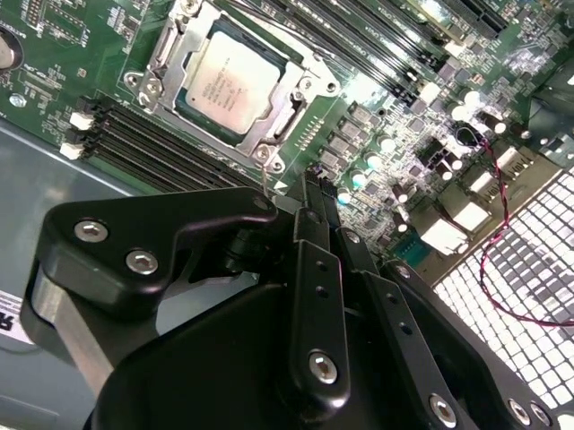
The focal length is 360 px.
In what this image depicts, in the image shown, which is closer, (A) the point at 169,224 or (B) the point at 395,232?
(A) the point at 169,224

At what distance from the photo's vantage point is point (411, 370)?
70 mm

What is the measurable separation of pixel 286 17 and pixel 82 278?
0.525ft

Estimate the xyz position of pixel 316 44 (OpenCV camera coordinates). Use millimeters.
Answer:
(16, -88, 183)

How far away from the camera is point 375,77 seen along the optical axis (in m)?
0.189

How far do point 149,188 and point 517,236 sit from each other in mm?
215

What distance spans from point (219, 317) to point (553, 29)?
215 mm

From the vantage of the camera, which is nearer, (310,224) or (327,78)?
(310,224)

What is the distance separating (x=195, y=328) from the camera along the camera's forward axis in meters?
0.068

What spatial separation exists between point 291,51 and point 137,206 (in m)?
0.136

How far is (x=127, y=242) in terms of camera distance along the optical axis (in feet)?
0.241

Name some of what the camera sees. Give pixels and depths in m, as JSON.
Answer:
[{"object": "small square silver-grey cpu", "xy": [226, 82], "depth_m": 0.187}]

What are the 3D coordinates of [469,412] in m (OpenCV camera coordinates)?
(0.043, 0.047, 0.082)

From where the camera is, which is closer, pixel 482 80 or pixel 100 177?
pixel 482 80

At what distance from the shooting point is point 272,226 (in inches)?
4.36

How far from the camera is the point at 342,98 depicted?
197mm

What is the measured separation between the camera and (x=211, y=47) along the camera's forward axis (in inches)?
7.03

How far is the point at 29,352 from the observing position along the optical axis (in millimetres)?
130
